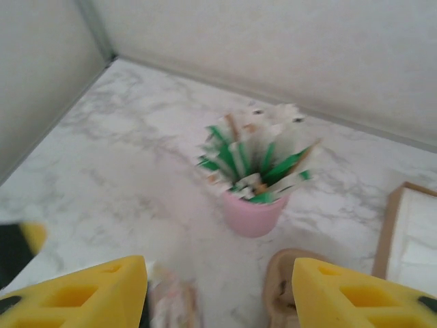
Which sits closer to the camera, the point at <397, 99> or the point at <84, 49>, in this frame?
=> point at <397, 99>
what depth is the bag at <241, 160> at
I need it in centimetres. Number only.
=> 34.3
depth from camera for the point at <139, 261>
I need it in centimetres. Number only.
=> 8.7
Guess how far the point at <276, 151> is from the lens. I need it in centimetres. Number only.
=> 33.8
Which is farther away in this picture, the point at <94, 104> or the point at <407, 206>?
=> point at <94, 104>
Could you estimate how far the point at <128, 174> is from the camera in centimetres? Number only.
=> 57.0
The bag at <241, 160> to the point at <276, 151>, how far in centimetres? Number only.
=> 4.5
